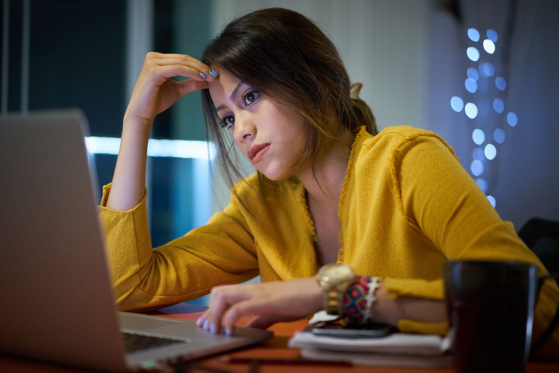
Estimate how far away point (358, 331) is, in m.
0.603
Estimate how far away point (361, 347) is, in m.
0.568
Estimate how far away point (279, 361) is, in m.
0.578
